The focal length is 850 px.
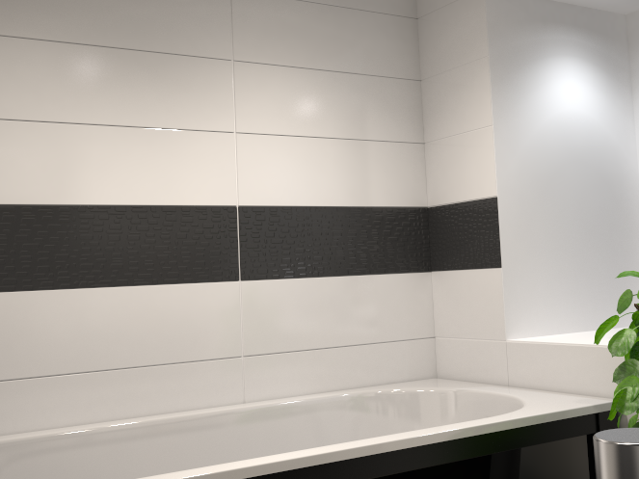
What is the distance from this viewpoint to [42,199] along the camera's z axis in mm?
2897

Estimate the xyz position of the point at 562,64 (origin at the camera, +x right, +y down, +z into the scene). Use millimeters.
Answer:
(1027, -741, 3523)

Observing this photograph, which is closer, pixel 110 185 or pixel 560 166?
pixel 110 185

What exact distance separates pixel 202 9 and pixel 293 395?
4.94 ft

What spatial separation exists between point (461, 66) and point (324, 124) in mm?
619

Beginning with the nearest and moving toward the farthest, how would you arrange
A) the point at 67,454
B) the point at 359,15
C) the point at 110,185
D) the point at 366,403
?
1. the point at 67,454
2. the point at 110,185
3. the point at 366,403
4. the point at 359,15

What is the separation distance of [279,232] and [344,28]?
36.0 inches

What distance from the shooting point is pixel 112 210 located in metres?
3.01

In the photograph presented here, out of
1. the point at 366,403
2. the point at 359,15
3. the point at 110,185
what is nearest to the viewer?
the point at 110,185

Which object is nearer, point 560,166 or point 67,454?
point 67,454

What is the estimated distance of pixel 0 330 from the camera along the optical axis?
9.23ft

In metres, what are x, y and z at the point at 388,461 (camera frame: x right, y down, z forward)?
(0.19, 0.60, 2.33)

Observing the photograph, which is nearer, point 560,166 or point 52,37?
point 52,37

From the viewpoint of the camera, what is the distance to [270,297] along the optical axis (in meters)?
3.29

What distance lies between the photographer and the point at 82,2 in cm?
300

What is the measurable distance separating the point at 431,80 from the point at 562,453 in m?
1.62

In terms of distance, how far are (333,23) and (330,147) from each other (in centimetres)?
52

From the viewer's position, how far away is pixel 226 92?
325 centimetres

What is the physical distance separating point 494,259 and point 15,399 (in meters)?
1.77

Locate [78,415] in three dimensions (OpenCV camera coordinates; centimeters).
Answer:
(-79, 58, 292)

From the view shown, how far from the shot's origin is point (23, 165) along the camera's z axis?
9.43 ft

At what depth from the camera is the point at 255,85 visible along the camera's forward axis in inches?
130

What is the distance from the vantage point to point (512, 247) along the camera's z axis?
3315 millimetres
